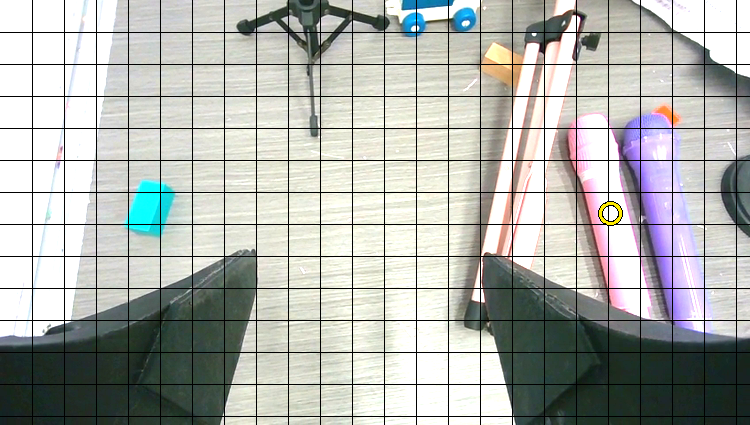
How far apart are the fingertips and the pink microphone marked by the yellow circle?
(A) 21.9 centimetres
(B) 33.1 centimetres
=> B
